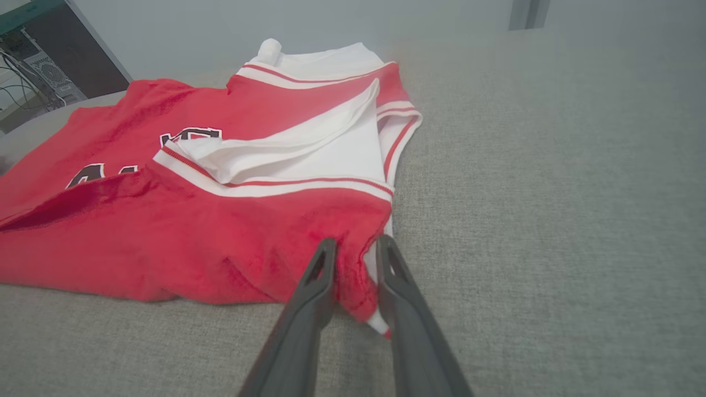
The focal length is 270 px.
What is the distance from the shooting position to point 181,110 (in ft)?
0.804

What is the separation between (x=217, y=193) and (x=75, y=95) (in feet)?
4.403

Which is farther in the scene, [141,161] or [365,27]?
[365,27]

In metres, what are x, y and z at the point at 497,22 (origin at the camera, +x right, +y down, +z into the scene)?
(0.284, -0.343, 0.520)

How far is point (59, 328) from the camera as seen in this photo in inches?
5.61

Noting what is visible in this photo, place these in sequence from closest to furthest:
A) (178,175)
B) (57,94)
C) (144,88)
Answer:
(178,175)
(144,88)
(57,94)

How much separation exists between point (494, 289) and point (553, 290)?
2.4cm

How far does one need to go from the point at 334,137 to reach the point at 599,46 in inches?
10.33

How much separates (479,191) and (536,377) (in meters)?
0.087

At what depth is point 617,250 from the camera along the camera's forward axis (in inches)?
4.68

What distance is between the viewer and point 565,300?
0.110m

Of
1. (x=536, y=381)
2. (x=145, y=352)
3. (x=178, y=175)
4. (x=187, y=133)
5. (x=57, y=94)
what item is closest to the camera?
(x=536, y=381)

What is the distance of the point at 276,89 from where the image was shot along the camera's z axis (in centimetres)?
22.4

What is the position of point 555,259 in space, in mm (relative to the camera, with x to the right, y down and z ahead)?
(91, 28, 121)

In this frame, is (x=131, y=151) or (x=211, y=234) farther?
(x=131, y=151)

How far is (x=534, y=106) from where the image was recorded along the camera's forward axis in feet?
0.622

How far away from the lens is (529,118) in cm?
18.2

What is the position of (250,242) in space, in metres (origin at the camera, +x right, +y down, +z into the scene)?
(-0.049, 0.021, 0.131)

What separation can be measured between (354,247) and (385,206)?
2.6 cm

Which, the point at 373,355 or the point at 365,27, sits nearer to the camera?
the point at 373,355

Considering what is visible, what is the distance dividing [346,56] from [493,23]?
44.3 cm

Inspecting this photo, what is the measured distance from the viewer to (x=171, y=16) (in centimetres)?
57.4

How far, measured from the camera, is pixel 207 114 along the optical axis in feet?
0.726
